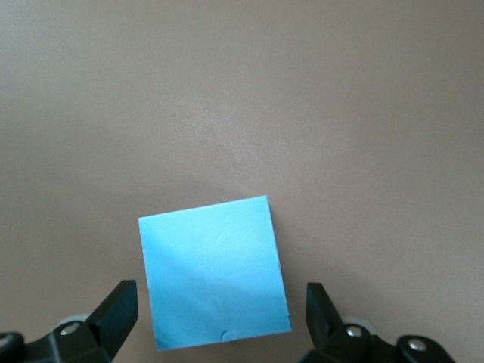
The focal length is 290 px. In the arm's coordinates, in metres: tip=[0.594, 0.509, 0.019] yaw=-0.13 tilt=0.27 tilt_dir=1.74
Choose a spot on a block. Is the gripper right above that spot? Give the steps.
Block: at (213, 271)
Where the gripper would land: (224, 289)
Gap right in the image ≈ 0.001 m
Gap up in the image ≈ 0.015 m
Image right, in the arm's axes = (cos(yaw), sin(yaw)) = (cos(-0.13), sin(-0.13)) = (0.992, -0.130)
Image up, in the arm's axes = (-sin(yaw), cos(yaw)) = (0.130, 0.992)
Move = gap right × image right + gap up × image up = 0.001 × (0.992, -0.130) + 0.015 × (0.130, 0.992) = (0.003, 0.015) m
Target = tip + move = (0.594, 0.509) + (0.003, 0.015) = (0.597, 0.524) m
Length of the move = √(0.003² + 0.015²) = 0.015 m
Lined up (within 0.02 m)? 0.015 < 0.02, so yes
